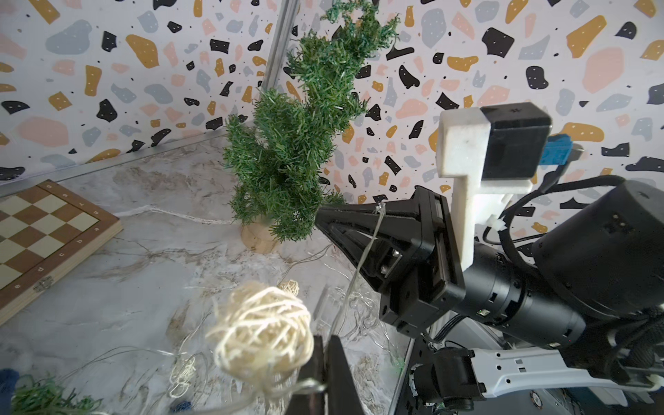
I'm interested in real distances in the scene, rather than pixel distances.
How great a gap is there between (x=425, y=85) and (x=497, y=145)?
20.08 inches

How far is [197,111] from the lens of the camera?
0.589 metres

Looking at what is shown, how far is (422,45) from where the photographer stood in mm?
510

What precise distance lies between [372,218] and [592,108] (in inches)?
21.53

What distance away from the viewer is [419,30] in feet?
1.645

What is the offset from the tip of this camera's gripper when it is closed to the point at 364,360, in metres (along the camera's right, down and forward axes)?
(0.075, 0.228, 0.382)

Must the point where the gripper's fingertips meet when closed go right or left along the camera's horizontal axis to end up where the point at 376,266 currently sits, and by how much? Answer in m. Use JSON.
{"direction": "right", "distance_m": 0.038}

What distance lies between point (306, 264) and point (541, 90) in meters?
0.577

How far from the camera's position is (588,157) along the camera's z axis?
45.0 cm

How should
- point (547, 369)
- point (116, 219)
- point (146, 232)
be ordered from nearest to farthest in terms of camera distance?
point (547, 369)
point (116, 219)
point (146, 232)

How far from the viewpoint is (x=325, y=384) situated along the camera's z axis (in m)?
0.067

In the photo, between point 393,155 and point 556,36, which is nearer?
point 556,36

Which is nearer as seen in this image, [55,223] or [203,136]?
[55,223]

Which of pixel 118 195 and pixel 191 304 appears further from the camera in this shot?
pixel 118 195

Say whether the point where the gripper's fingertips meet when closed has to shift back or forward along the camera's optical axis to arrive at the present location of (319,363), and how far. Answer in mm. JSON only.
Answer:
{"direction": "back", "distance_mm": 21}

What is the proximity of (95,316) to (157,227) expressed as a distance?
156 millimetres

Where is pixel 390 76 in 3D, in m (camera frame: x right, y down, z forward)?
(0.152, -0.317, 0.564)

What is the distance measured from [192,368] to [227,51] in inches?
23.84

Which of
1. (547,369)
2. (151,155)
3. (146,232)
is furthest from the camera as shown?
(151,155)

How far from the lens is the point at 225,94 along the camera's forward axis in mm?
621

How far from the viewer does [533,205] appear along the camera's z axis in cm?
52.9

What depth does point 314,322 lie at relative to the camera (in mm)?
474

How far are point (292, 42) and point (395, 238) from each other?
68.3 cm

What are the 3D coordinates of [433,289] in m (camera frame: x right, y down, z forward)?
(0.066, 0.044, 0.147)

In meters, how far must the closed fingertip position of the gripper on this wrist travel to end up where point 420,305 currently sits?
0.080

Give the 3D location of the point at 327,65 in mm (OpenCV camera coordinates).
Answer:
(-1, -163, 268)

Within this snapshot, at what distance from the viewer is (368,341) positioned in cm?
50.6
